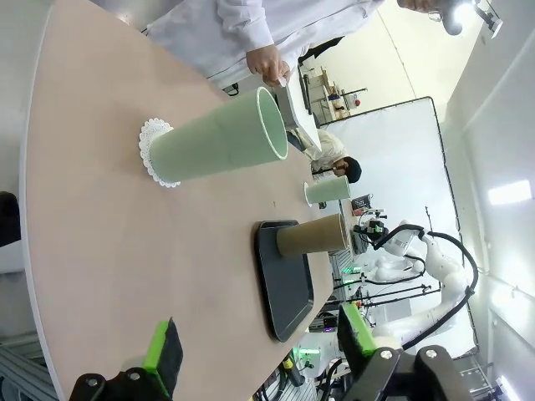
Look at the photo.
Measured from the camera, the farther of the mint cup near [242, 134] and the tan cup near [323, 234] is the tan cup.
End to end, the mint cup near [242, 134] spans about 17.1 centimeters.
The mint cup near [242, 134] measures 7.0 centimeters across.
